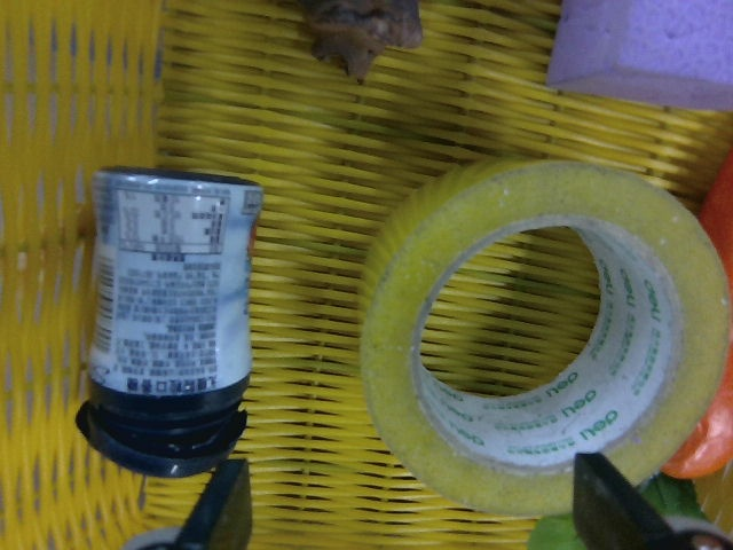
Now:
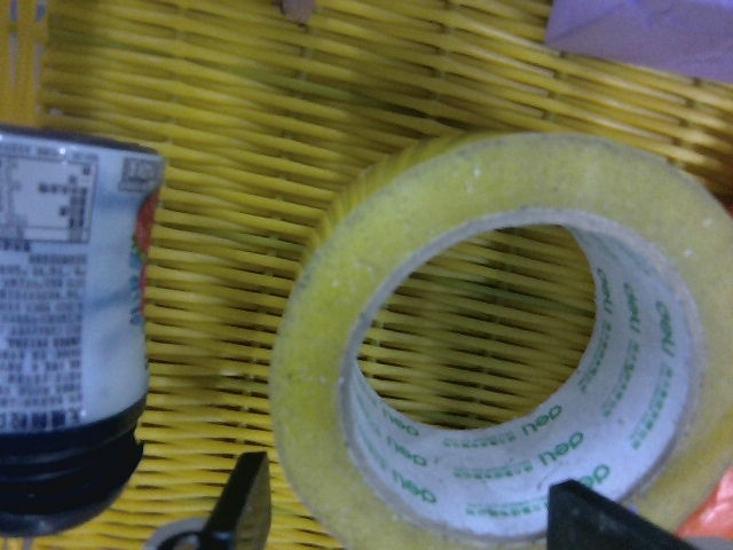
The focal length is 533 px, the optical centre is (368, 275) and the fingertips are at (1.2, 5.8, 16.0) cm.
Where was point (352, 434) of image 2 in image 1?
[420, 389]
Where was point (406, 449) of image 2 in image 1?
[455, 409]
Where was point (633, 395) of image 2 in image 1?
[633, 356]
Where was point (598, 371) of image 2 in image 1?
[605, 342]
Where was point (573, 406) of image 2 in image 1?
[586, 371]
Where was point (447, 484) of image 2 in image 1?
[490, 433]
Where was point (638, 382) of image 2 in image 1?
[636, 345]
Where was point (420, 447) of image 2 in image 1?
[466, 408]
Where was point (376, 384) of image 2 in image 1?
[423, 359]
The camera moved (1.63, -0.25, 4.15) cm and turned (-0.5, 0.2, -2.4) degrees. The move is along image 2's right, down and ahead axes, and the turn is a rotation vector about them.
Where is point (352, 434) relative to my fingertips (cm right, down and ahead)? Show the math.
Match in image 1: (420, 389)
Lens distortion: small
With the camera's turn undone = (420, 389) rotated by (0.5, -0.2, 2.4) degrees = (413, 386)
Disparity in x = 413 − 352 = 61 px
Pixels from centre = 413 − 368 = 45 px
Depth = (focal length × move right − pixels from centre × move ahead) / disparity = (533 × 1.63 − 45 × 4.15) / 61 = (868.79 − 186.75) / 61 = 682.04 / 61 = 11.2 cm
Right of the camera = (x − centre x) × depth / focal length = (352 − 368) × 11.2 / 533 = -0.3 cm
Down from the camera = (y − centre y) × depth / focal length = (434 − 275) × 11.2 / 533 = 3.3 cm
Offset = (right, down, depth) − fingertips = (-0.3, 3.3, 11.2) − (1.2, 5.8, 16.0) = (-1.5, -2.5, -4.8) cm
Would the fingertips close on that exact spot? no
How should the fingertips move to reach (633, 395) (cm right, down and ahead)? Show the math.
Match in image 1: (633, 356)
Lens distortion: small
With the camera's turn undone = (633, 356) rotated by (0.5, -0.2, 2.4) degrees = (627, 362)
Disparity in y = 362 − 395 = -33 px
Pixels from centre = 362 − 275 = 87 px
Depth = (focal length × move down − pixels from centre × move ahead) / disparity = (533 × (-0.25) − 87 × 4.15) / (-33) = (-133.25 − 361.05) / (-33) = -494.3 / (-33) = 15.0 cm
Right of the camera = (x − centre x) × depth / focal length = (633 − 368) × 15.0 / 533 = 7.5 cm
Down from the camera = (y − centre y) × depth / focal length = (395 − 275) × 15.0 / 533 = 3.4 cm
Offset = (right, down, depth) − fingertips = (7.5, 3.4, 15.0) − (1.2, 5.8, 16.0) = (6.3, -2.4, -1.0) cm
Would the fingertips close on that exact spot? no
